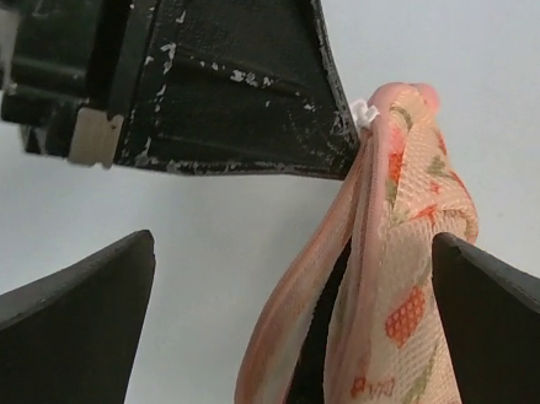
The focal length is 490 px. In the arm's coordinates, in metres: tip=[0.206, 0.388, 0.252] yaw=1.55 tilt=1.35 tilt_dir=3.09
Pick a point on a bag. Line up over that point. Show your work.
Bag: pixel (401, 311)
Spot straight below the gripper: (238, 344)
Offset right in the image ≈ 0.041 m
Offset up in the image ≈ -0.019 m, after correcting for the viewing angle (in raw pixels, the point is above the landing spot)
Image right, in the arm's axes = (cos(yaw), sin(yaw)) = (cos(1.55), sin(1.55)) = (0.021, 1.000)
Image up, in the arm's axes = (-sin(yaw), cos(yaw)) = (-1.000, 0.021)
Move = offset right × image right + offset up × image up = 0.041 × (0.021, 1.000) + (-0.019) × (-1.000, 0.021) = (0.020, 0.041) m
Target = tip + move = (0.206, 0.388) + (0.020, 0.041) = (0.226, 0.429) m
Length of the move = √(0.020² + 0.041²) = 0.046 m
Lined up before moving (within 0.02 m)? 0.046 ≥ 0.02, so no
